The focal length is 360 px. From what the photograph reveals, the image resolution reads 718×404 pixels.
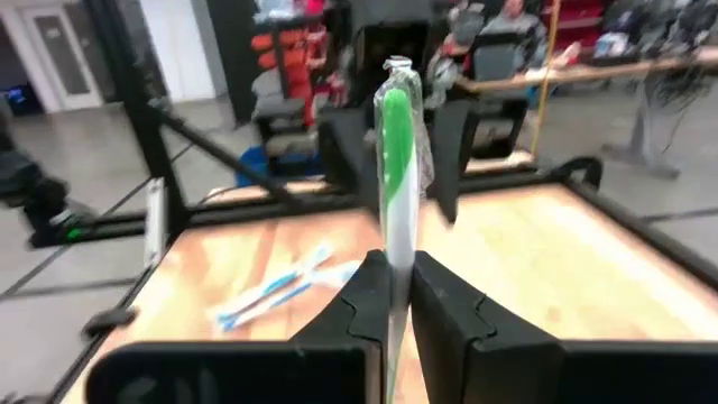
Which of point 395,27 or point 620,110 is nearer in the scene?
point 395,27

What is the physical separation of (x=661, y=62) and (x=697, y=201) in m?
0.850

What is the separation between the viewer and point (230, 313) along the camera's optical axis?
44.7 centimetres

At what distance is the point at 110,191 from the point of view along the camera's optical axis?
9.885 ft

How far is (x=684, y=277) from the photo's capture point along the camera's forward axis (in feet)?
1.420

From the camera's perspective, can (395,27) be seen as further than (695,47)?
No

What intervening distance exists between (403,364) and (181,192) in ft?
1.617

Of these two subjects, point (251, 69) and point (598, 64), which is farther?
point (251, 69)

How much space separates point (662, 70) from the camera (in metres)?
2.177

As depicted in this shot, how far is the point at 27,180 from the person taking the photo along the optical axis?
0.582 m

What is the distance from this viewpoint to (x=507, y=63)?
204.9cm

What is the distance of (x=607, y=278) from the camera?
0.445 metres

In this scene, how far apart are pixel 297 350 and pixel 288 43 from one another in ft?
8.510

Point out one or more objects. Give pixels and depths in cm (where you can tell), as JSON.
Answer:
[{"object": "stick", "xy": [395, 263]}, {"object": "green toothbrush", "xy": [395, 147], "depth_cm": 10.8}]

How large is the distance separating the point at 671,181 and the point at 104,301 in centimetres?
344.6

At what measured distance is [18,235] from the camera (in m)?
2.563

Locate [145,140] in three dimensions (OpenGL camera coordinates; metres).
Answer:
(-0.352, 0.103, -0.590)

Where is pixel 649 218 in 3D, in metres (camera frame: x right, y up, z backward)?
(1.624, -0.081, -2.020)
